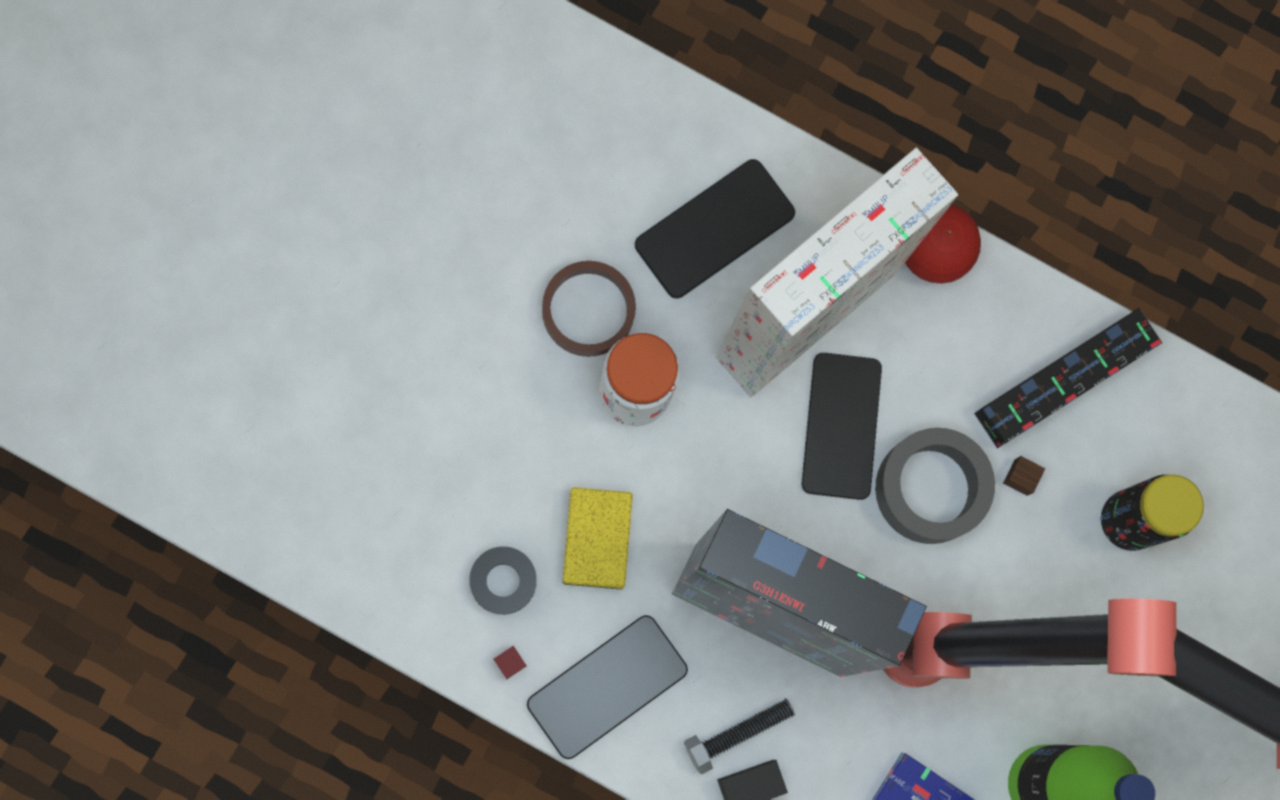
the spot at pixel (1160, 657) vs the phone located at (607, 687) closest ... the spot at pixel (1160, 657)
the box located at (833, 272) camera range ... 1.73 m
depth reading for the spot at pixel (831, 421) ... 2.03 m
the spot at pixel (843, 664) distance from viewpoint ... 1.87 m
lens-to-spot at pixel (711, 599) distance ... 1.87 m
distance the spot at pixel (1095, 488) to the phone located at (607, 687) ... 0.52 m
